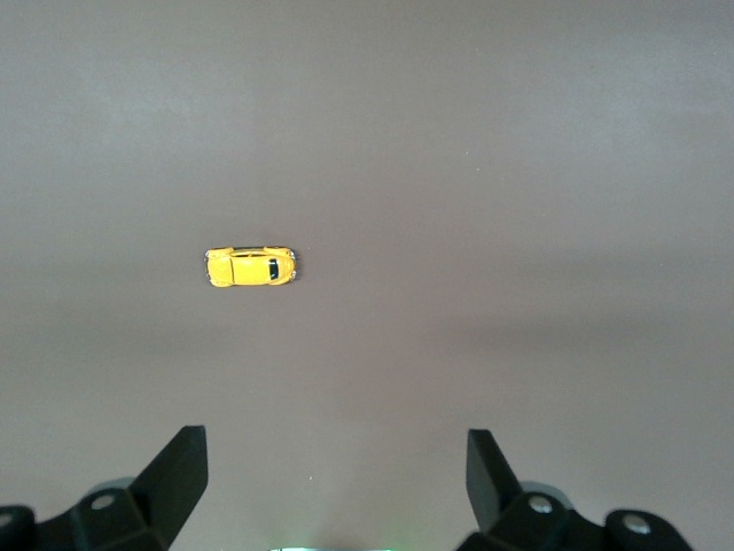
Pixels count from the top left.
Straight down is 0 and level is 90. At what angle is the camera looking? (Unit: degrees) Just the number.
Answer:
14
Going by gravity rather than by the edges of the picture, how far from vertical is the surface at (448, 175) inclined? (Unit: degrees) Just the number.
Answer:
90
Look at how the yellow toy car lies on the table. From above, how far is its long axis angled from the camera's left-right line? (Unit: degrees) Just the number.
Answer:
2
